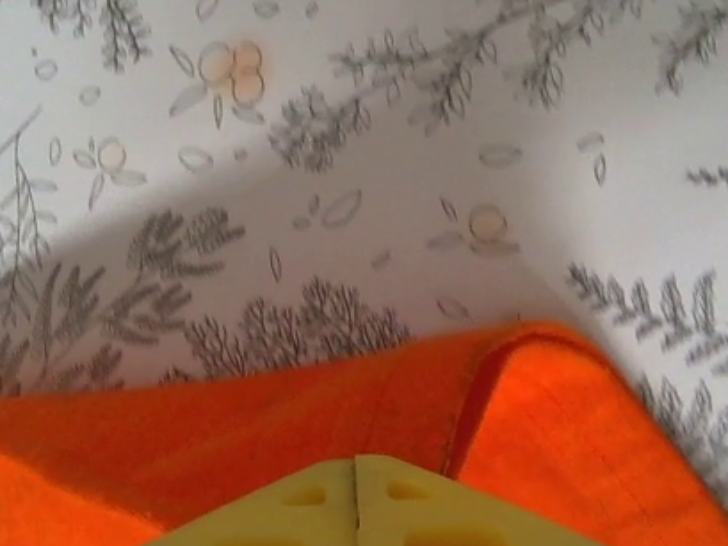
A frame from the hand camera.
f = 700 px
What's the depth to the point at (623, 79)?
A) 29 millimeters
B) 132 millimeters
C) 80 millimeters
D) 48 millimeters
B)
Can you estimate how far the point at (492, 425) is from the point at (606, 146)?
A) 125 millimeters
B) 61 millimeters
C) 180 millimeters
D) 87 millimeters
B)
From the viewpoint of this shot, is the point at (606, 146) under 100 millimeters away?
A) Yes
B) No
B)
